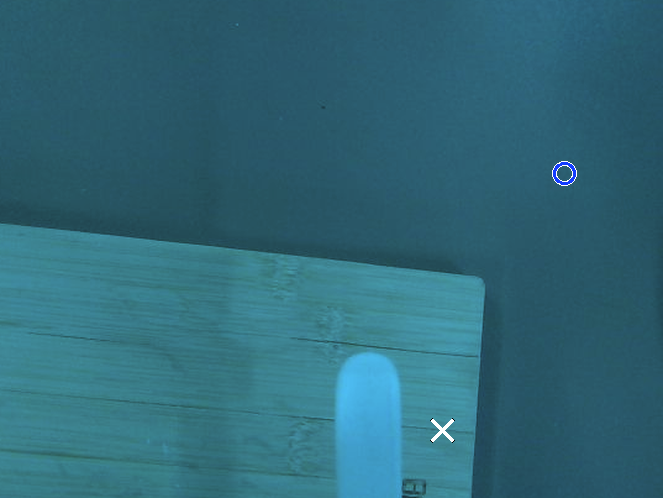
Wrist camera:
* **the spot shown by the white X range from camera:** 23 centimeters
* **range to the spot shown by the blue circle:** 27 centimeters
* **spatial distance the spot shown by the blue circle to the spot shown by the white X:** 13 centimeters
